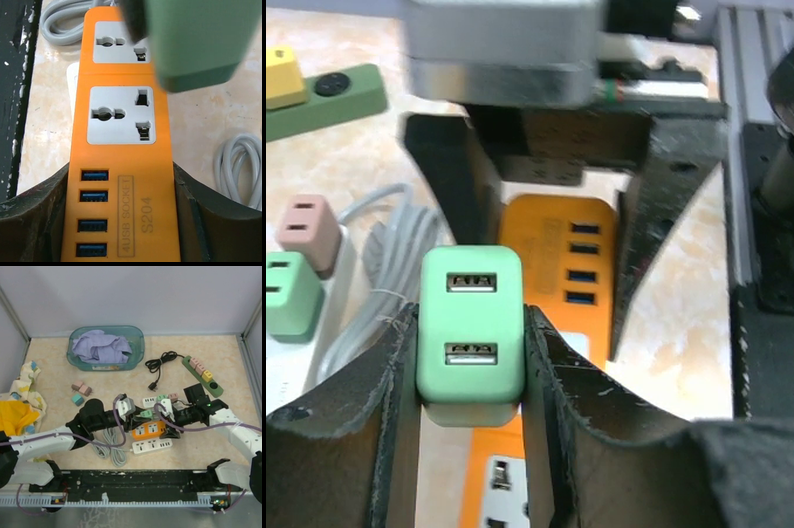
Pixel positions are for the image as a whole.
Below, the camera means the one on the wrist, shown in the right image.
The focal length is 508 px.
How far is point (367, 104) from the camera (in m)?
0.491
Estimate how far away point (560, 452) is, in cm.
6.5
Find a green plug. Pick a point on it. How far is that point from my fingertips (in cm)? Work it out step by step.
Where the fingertips would meet: at (473, 318), depth ≈ 14.9 cm
Green plug: at (470, 330), depth ≈ 12.0 cm
Forward = object depth - fingertip depth = 12.0 - 14.9 = -2.9 cm
Right of the fingertips ≈ -0.1 cm
Down from the fingertips ≈ -0.1 cm
Total distance = sqrt(forward^2 + right^2 + down^2) = sqrt((-2.9)^2 + (-0.1)^2 + (-0.1)^2) = 2.9 cm
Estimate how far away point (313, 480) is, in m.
0.049
